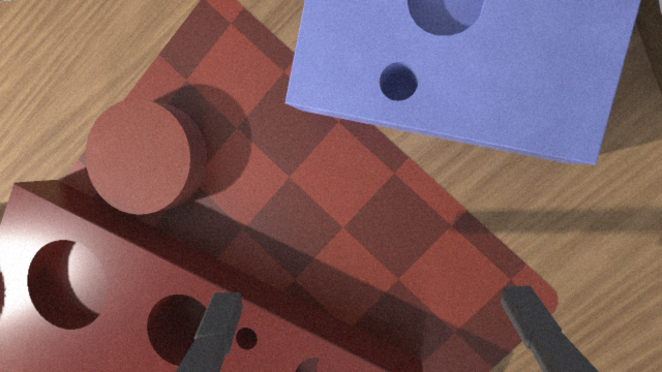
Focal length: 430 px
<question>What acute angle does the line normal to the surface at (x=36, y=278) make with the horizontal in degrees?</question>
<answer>approximately 0°</answer>
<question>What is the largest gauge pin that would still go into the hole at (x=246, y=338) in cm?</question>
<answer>approximately 1.0 cm</answer>
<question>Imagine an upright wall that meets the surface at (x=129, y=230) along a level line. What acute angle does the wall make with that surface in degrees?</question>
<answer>approximately 0°</answer>
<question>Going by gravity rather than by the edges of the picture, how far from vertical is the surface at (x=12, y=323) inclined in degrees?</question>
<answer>approximately 90°</answer>
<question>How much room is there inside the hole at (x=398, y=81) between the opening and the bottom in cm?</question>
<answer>approximately 2.1 cm</answer>
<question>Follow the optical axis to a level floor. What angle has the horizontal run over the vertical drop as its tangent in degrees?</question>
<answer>approximately 10°</answer>
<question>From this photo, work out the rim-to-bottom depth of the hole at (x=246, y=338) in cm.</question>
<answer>approximately 0.9 cm</answer>
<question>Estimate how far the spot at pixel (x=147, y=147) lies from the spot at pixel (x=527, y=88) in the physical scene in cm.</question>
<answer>approximately 15.5 cm</answer>
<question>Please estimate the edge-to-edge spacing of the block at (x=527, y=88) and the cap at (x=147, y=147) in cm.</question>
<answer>approximately 4.9 cm</answer>
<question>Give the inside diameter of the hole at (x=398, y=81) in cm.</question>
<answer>approximately 1.4 cm</answer>
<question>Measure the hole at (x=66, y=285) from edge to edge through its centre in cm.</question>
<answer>approximately 4.1 cm</answer>
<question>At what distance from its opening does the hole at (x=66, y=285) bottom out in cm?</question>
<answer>approximately 1.0 cm</answer>
